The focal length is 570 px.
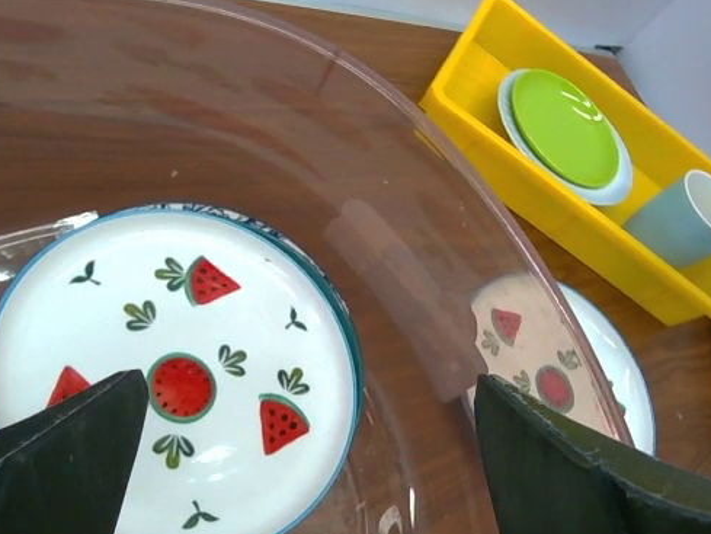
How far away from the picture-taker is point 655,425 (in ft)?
1.643

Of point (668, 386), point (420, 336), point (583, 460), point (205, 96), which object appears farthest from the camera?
point (668, 386)

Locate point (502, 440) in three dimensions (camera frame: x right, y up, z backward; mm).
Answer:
(32, -38, -124)

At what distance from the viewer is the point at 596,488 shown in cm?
8.1

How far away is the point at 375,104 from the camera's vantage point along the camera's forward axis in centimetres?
32.4

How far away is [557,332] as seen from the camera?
301mm

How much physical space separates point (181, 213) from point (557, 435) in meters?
0.314

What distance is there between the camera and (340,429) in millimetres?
343

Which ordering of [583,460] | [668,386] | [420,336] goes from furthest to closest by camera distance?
[668,386]
[420,336]
[583,460]

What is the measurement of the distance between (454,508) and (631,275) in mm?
316

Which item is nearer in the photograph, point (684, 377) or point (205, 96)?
point (205, 96)

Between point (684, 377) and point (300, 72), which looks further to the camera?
point (684, 377)

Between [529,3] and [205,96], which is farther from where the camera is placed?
[529,3]

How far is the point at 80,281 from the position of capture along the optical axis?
31.3cm

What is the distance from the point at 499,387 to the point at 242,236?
280 mm

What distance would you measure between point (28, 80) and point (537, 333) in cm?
30.0

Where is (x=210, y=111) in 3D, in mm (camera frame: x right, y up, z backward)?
(-86, 92, -338)

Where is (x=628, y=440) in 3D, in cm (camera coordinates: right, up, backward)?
(13.5, -8.5, -27.8)

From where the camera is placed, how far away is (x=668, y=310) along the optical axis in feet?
1.927

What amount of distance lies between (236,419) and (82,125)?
247 mm

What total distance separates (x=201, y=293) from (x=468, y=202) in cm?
17.0

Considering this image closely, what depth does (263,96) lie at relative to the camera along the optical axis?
0.332 metres

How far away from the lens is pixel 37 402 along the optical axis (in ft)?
0.888
